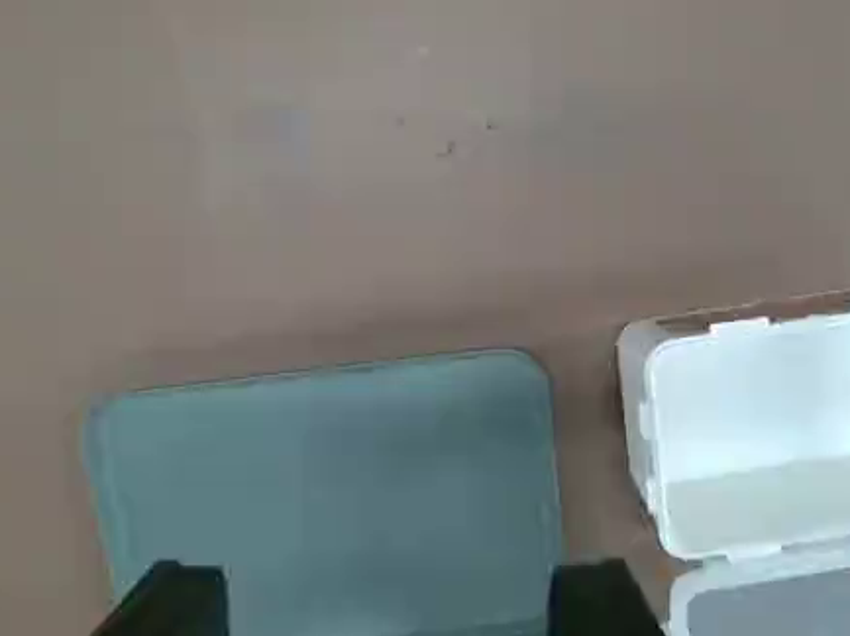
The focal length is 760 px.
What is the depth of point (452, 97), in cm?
53.4
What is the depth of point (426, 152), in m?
0.541
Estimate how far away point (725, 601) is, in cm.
61.6
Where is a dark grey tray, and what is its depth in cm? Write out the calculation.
Pixel: (371, 501)
Endpoints: (105, 547), (555, 494)
Size in pixels = √((555 - 105)² + (547 - 494)²) = 453 px
Actual size ≈ 35.4 cm
Depth = focal length · actual size / size in pixels = 760 · 35.4 / 453 = 59.4 cm
